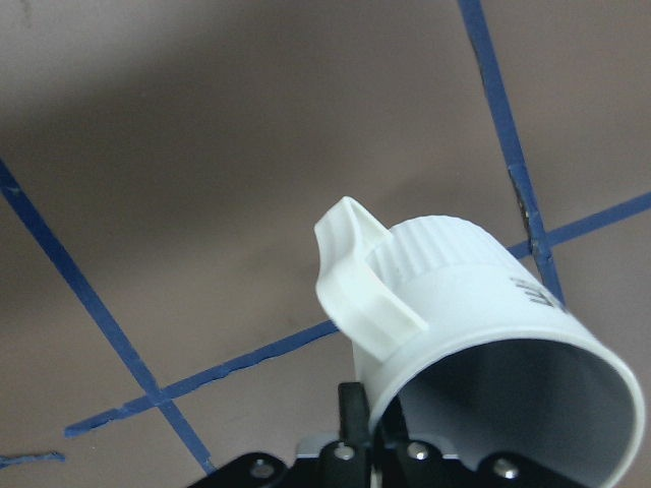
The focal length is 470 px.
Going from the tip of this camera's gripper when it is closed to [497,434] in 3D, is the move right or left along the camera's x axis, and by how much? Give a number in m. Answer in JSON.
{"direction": "right", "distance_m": 0.054}

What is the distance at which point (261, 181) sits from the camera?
24.1 centimetres

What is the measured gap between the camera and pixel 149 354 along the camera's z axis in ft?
0.886

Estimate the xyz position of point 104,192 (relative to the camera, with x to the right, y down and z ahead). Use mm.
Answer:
(-112, -27, 236)

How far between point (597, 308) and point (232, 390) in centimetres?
22.5

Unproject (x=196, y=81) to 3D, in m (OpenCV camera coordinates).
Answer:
(-0.062, -0.077, 0.222)

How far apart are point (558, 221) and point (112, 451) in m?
0.299

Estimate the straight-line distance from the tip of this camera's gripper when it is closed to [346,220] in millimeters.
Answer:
69

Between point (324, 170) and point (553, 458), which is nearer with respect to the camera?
point (553, 458)

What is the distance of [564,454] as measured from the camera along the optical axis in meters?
0.161

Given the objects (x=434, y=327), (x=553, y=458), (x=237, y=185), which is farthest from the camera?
(x=237, y=185)

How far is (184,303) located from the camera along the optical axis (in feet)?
0.856

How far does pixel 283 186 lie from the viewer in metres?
0.242

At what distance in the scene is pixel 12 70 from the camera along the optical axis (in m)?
0.214

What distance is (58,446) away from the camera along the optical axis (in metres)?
0.288

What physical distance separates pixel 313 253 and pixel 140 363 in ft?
0.392

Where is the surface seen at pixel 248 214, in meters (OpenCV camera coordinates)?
(-0.041, -0.017, 0.246)

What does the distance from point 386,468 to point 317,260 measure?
149 millimetres

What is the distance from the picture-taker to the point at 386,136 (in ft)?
0.779

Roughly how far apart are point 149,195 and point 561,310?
0.632ft

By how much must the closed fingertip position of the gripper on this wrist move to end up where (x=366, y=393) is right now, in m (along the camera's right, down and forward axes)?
(-0.001, -0.012, -0.015)

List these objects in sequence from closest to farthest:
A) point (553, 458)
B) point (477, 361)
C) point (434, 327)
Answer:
point (434, 327), point (553, 458), point (477, 361)

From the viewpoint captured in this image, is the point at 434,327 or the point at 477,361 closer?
the point at 434,327

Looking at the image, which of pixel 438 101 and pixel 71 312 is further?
pixel 71 312

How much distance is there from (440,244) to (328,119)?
92 mm

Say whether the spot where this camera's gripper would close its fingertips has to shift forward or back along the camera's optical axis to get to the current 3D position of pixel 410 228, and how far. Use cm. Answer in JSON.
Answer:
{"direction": "forward", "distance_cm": 3.9}

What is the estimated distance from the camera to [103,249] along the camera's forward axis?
9.70 inches
